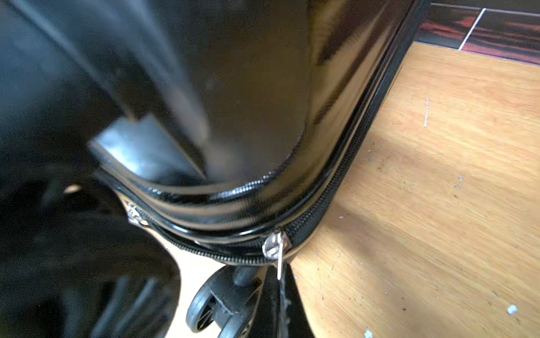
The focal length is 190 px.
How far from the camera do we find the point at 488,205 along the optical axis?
18.6 cm

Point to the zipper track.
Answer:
(339, 173)

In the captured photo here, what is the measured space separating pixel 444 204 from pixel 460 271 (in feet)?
0.193

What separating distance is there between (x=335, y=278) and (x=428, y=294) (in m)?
0.075

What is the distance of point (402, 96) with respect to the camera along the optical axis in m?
0.273

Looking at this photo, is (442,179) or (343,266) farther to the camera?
(442,179)

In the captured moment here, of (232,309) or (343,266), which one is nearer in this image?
(232,309)

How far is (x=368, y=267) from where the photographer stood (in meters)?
0.176

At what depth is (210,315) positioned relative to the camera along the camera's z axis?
5.42 inches

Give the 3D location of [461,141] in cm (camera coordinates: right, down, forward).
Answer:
(22.7, -2.9, 22.5)

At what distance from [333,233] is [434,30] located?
0.379 metres

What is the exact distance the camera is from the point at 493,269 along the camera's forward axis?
0.161m

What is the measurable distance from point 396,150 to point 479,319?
0.510 ft

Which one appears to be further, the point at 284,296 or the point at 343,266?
the point at 343,266

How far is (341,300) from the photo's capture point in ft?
0.548

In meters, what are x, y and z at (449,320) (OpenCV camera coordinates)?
(0.142, 0.113, 0.150)

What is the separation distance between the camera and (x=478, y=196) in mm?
191

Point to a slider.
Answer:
(274,245)

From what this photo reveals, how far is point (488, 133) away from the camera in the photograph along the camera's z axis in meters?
0.225
